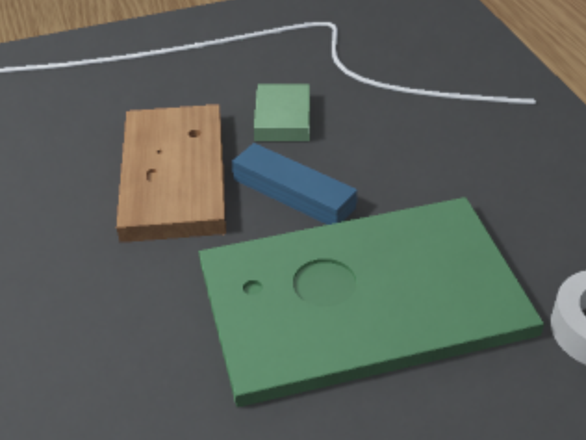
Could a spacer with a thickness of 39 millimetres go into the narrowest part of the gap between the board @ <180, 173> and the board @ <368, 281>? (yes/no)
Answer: No
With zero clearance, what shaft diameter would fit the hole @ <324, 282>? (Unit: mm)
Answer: 36
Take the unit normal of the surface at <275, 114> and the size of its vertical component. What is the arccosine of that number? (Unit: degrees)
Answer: 0
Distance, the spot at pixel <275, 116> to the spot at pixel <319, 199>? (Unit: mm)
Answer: 94
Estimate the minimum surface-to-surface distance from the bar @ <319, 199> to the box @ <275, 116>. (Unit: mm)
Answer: 21
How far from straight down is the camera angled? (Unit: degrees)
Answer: 46
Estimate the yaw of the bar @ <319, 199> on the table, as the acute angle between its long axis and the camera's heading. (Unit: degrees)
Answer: 53
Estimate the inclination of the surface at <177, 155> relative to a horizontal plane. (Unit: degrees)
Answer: 0
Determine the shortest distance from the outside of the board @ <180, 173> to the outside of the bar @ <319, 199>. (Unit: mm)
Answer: 7
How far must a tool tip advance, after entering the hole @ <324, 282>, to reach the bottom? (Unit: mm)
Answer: 3
